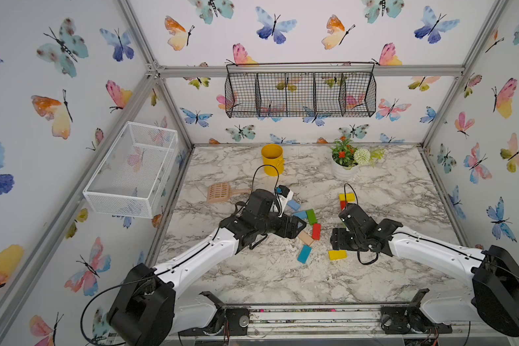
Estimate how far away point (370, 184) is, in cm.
108.6
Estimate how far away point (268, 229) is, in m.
0.70
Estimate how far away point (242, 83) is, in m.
0.97
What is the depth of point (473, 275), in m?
0.43
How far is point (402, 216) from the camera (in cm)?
98.8
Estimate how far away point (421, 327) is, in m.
0.66
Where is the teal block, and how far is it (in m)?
(304, 254), 0.890 m
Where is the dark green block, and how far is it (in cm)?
(312, 219), 97.6 cm
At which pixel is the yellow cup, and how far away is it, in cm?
(273, 157), 105.7 cm
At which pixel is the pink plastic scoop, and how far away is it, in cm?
(218, 192), 103.7 cm
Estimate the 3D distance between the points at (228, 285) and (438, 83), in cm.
111.0
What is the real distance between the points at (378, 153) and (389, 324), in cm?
59.0
